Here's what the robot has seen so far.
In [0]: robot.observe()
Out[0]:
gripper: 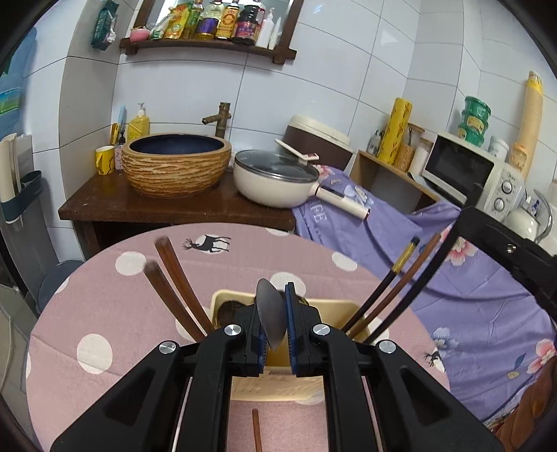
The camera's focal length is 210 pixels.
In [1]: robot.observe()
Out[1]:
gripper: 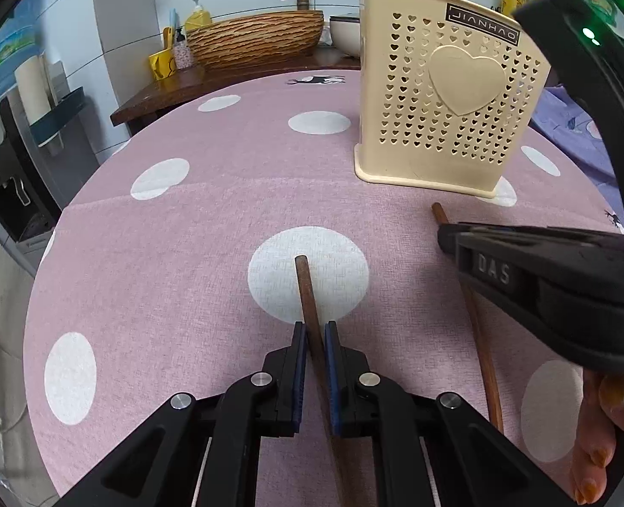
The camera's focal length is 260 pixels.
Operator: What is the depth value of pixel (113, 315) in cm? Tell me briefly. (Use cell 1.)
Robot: The camera sees pixel (113, 315) at a depth of 13.6 centimetres.
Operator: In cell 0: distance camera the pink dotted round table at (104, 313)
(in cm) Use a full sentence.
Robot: Seen from the camera, the pink dotted round table at (104, 313) lies at a depth of 24.5 centimetres.
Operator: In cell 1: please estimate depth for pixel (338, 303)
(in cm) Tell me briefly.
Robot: Looking through the camera, pixel (338, 303) is about 13.9 centimetres away.
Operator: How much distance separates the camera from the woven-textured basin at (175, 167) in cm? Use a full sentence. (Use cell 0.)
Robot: Along the camera's viewing axis, the woven-textured basin at (175, 167) is 49.5 centimetres out.
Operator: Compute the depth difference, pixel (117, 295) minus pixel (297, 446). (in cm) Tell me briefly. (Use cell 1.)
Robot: The extra depth of pixel (117, 295) over pixel (297, 446) is 5.0 centimetres.
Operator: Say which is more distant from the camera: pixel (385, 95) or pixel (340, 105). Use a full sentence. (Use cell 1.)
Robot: Of pixel (385, 95) and pixel (340, 105), the one with the larger depth is pixel (340, 105).
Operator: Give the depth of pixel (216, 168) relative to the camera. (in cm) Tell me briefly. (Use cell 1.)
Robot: Along the camera's viewing axis, pixel (216, 168) is 22.4 centimetres out.
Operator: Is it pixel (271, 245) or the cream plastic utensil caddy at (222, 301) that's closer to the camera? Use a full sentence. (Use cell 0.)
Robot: Of pixel (271, 245) and the cream plastic utensil caddy at (222, 301), nearest the camera position is the cream plastic utensil caddy at (222, 301).
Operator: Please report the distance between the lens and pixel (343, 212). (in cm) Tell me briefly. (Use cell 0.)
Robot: The distance between the lens and pixel (343, 212) is 65.1 centimetres.
